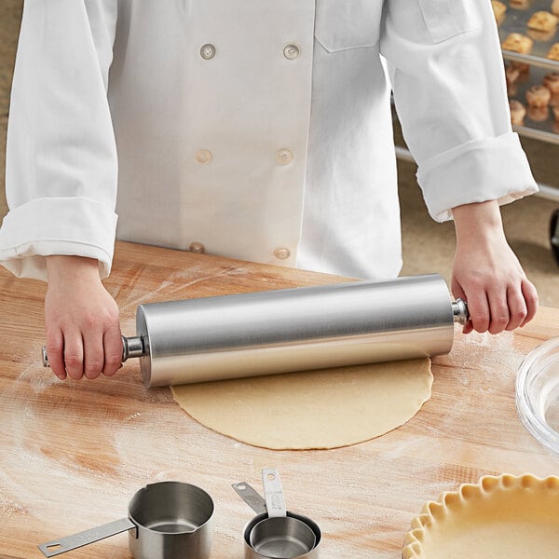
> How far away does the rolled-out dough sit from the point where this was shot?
Approx. 1.65 m.
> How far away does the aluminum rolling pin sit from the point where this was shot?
Approx. 1.67 m.
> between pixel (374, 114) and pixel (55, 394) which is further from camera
Pixel (374, 114).
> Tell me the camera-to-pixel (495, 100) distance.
Approx. 1.85 m.
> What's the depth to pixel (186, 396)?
Approx. 1.65 m.
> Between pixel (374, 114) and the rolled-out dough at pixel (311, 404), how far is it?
Approx. 0.52 m.
